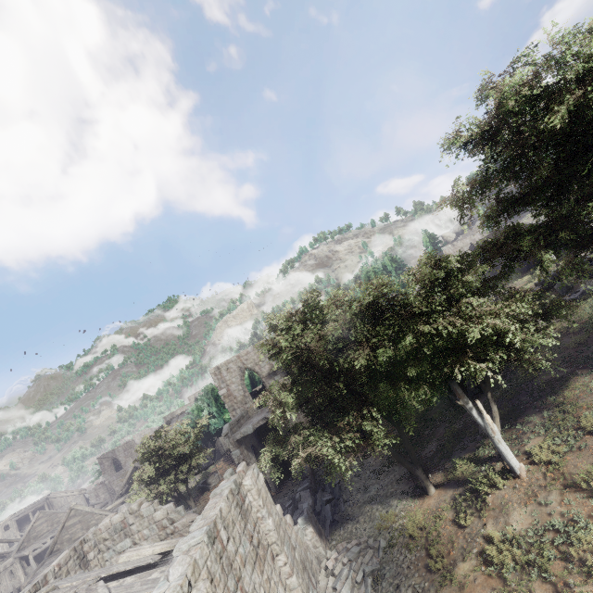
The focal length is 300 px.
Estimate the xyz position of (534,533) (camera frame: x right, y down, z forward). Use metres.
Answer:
(6.83, 6.81, 8.52)

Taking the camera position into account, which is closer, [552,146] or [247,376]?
[552,146]

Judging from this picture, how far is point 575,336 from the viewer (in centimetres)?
1495

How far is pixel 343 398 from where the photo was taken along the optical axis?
521 inches

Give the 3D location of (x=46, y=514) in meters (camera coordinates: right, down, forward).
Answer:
(-35.03, 30.61, 41.59)

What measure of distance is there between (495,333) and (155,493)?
85.0 ft

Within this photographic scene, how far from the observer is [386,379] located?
479 inches

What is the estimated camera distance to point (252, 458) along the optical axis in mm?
21234

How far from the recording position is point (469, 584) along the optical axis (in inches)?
341

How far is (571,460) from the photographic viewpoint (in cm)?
967

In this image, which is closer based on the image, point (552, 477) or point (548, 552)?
point (548, 552)

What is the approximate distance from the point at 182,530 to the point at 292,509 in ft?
20.3

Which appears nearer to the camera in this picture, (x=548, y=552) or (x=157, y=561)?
(x=548, y=552)

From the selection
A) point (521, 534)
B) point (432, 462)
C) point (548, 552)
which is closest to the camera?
point (548, 552)

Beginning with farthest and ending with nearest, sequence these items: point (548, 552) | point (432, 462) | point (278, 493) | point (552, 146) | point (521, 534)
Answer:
1. point (278, 493)
2. point (432, 462)
3. point (552, 146)
4. point (521, 534)
5. point (548, 552)

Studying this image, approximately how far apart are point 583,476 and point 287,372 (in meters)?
20.2

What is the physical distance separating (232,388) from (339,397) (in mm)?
16037

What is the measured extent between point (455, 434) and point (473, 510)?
591 centimetres

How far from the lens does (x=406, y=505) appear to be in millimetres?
13680

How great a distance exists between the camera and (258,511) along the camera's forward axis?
400 inches

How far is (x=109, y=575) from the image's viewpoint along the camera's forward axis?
1064 cm

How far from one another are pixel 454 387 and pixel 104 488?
71.8 metres

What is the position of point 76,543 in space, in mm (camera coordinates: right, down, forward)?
(-10541, 11829, 14203)
